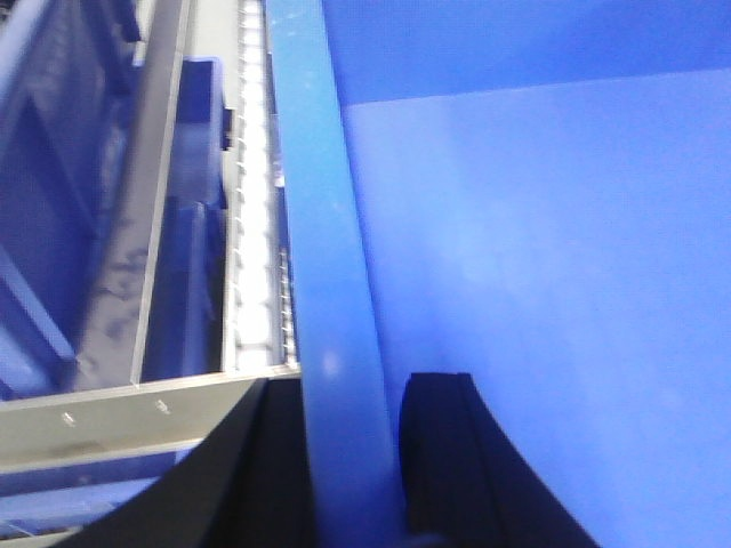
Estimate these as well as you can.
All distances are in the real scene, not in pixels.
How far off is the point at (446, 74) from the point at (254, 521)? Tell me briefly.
Best guess: 29.2 centimetres.
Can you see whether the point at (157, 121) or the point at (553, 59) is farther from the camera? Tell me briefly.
The point at (157, 121) is further.
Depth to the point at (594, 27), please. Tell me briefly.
Somewhere near 31.6 centimetres.
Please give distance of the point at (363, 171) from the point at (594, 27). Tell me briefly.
I get 15.1 centimetres.
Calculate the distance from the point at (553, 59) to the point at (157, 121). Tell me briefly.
Estimated: 33.2 centimetres.
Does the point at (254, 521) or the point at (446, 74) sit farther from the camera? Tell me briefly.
Probably the point at (446, 74).
